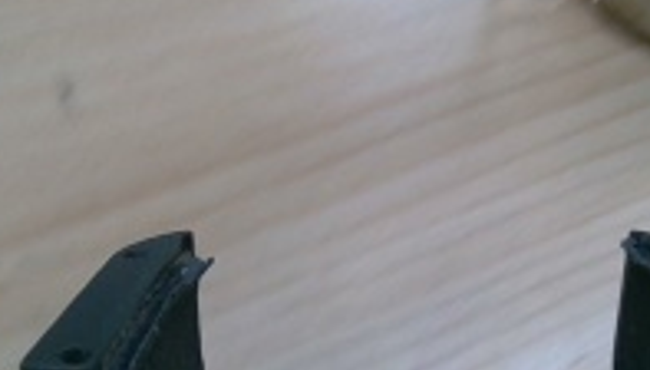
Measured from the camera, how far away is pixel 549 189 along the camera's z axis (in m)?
0.18

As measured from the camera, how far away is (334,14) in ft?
0.72

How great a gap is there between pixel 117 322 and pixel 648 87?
176 millimetres

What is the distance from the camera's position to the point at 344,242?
0.563 ft

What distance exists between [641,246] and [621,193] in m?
0.09

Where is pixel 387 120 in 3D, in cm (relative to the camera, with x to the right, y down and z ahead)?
(1.7, -1.7, 19.5)

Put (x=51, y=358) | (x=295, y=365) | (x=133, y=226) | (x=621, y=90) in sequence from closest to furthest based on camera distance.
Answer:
(x=51, y=358) → (x=295, y=365) → (x=133, y=226) → (x=621, y=90)

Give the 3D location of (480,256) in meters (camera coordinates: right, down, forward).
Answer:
(0.037, 0.017, 0.170)

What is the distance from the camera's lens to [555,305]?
0.16 metres

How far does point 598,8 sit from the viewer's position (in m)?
0.22

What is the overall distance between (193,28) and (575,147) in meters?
0.11

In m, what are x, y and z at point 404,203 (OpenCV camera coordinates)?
(0.020, 0.005, 0.179)

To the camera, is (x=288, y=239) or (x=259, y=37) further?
(x=259, y=37)

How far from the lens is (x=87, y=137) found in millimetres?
189

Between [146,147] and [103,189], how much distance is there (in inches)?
0.64

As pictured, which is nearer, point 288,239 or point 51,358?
point 51,358

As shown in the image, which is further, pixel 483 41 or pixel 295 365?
pixel 483 41

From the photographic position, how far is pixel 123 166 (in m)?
0.18

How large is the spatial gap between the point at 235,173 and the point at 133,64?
49 millimetres

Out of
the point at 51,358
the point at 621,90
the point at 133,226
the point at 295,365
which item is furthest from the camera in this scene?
the point at 621,90

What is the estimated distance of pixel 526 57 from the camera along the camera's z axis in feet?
0.69

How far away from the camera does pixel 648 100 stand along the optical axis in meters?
0.20
